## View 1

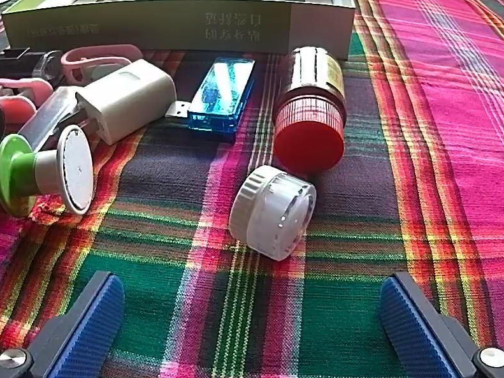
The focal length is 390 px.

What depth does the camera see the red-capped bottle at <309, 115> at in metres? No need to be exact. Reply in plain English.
The depth is 0.14 metres.
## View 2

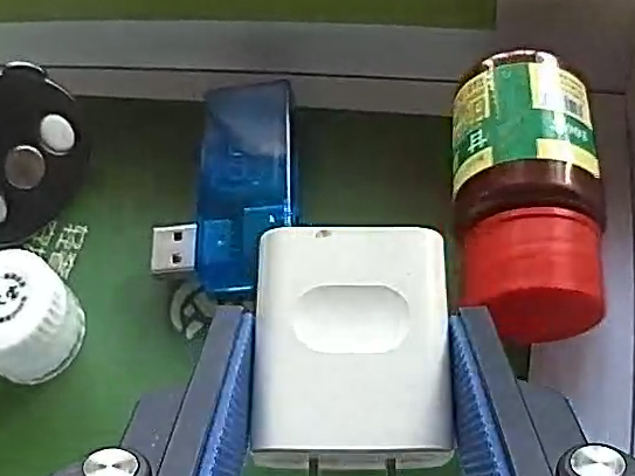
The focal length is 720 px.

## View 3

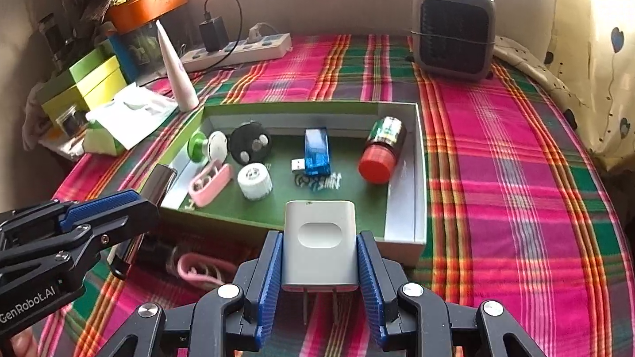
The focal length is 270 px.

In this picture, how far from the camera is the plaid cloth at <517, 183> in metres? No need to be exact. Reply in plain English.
It's roughly 0.20 metres from the lens.
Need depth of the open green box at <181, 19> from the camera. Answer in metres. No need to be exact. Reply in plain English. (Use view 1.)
About 0.22 metres.
